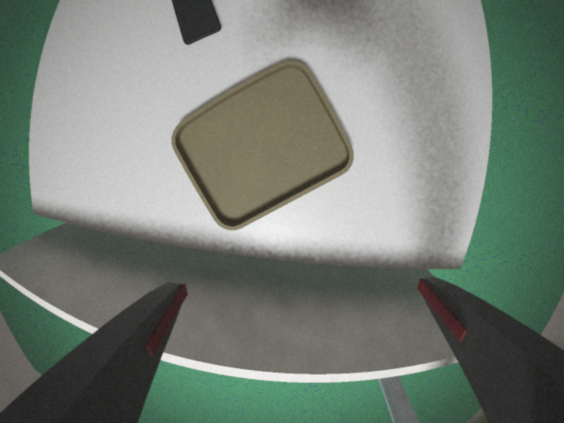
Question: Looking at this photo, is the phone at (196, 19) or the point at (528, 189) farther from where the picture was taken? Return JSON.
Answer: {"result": "point at (528, 189)"}

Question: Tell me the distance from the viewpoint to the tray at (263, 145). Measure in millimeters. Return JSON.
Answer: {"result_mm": 355}

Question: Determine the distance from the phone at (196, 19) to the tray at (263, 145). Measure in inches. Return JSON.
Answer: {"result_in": 10.5}

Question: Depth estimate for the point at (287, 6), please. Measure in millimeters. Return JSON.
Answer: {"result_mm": 292}

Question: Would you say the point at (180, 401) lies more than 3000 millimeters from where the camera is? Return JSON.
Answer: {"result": false}

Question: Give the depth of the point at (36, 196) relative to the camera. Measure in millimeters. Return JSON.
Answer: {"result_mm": 376}

